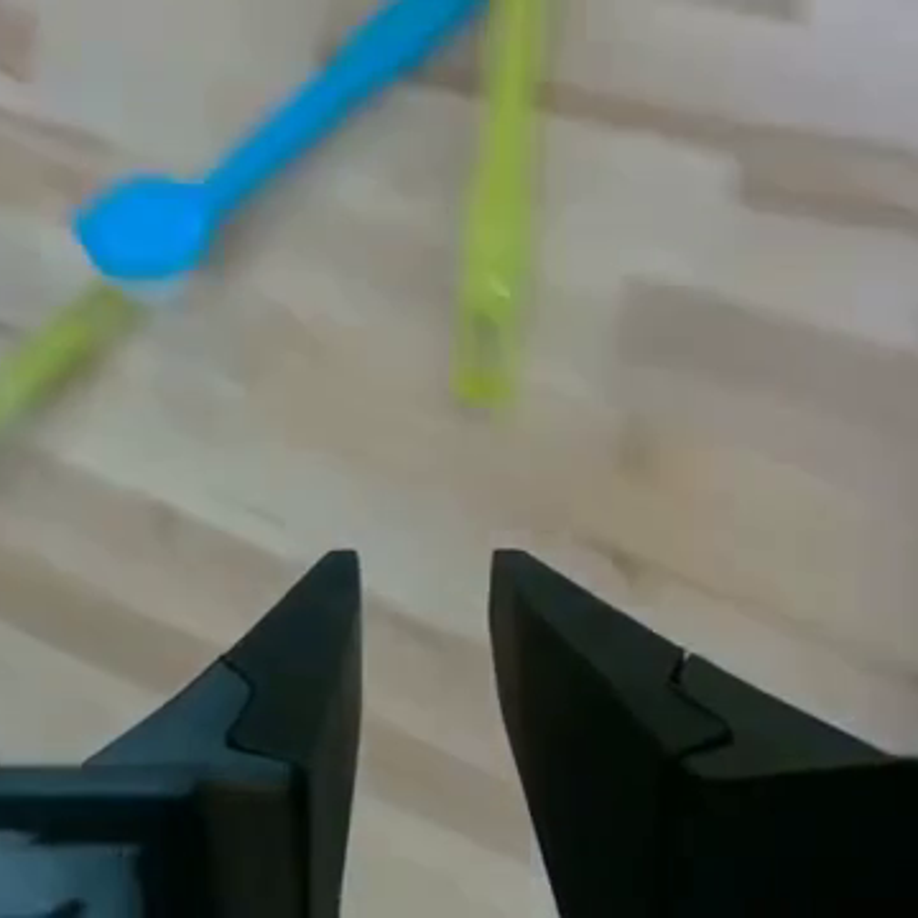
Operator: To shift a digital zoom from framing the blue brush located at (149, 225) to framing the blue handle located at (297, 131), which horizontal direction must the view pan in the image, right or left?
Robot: right
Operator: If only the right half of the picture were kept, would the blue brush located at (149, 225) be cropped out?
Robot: yes
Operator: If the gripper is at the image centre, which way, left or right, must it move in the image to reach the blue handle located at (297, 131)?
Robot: left
